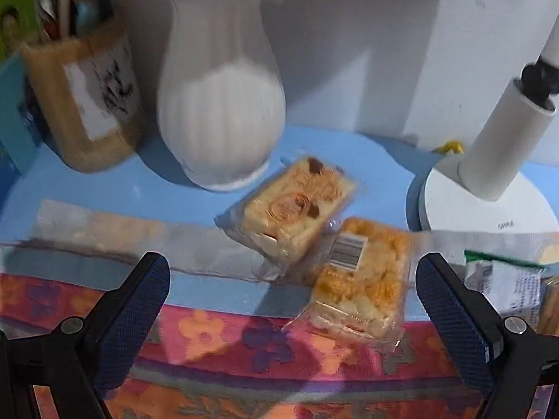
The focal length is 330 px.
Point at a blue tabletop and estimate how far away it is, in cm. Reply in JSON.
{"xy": [160, 179], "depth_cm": 24.9}
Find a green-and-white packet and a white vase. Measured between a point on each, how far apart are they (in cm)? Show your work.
Green-and-white packet: pixel (505, 277), depth ≈ 15.3 cm
White vase: pixel (221, 111), depth ≈ 18.4 cm
Difference in the image plane ≈ 19.4 cm
Depth difference = 18.4 − 15.3 = 3.1 cm
Total distance = √(difference in the image plane² + depth difference²) = √(19.4² + 3.1²) = 19.6 cm
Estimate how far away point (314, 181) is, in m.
0.218
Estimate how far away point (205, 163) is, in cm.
20.9
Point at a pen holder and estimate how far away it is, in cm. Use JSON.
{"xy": [87, 106], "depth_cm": 20.2}
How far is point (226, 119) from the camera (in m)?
0.187
